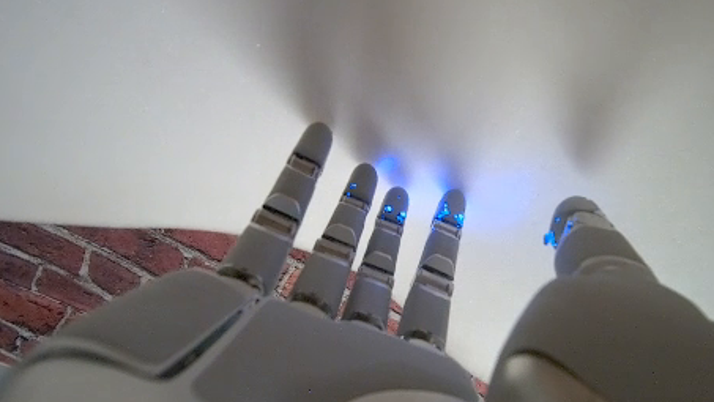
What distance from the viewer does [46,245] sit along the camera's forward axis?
589 mm

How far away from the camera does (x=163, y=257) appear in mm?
579

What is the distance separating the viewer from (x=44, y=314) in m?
0.627

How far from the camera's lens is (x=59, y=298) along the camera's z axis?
61.6 centimetres

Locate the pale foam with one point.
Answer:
(388, 54)
